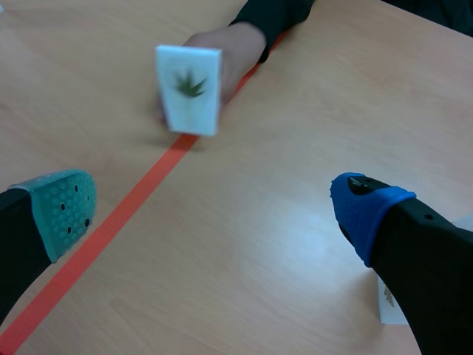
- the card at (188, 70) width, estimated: 0.060 metres
